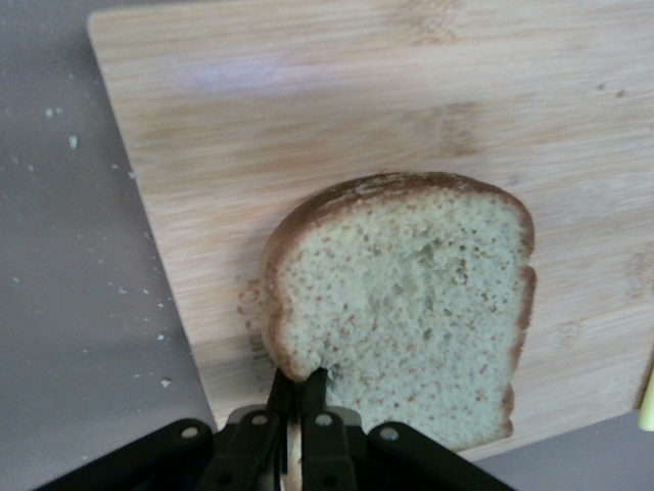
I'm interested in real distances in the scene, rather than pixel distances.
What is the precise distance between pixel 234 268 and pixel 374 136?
6.8cm

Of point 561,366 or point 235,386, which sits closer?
point 235,386

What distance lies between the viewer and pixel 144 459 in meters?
0.099

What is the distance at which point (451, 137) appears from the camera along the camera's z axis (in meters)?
0.141

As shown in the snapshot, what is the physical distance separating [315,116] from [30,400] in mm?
162

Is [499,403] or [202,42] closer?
[202,42]

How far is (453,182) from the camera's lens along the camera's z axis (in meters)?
0.133

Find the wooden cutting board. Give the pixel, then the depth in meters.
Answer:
(306,103), 0.125 meters

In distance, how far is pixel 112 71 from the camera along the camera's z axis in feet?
0.358

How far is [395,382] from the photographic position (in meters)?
0.158

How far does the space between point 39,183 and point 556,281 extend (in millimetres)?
212

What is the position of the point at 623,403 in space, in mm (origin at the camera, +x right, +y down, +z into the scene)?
(182, 97, 243)

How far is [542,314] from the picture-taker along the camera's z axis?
191mm

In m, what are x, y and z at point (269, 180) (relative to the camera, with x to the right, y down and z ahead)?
(-0.020, -0.022, 0.132)

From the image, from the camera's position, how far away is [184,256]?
13.6cm

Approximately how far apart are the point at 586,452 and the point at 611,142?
0.239 meters

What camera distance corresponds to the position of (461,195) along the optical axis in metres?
0.133

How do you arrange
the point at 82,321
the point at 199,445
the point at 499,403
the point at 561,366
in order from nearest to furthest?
the point at 199,445 < the point at 82,321 < the point at 499,403 < the point at 561,366
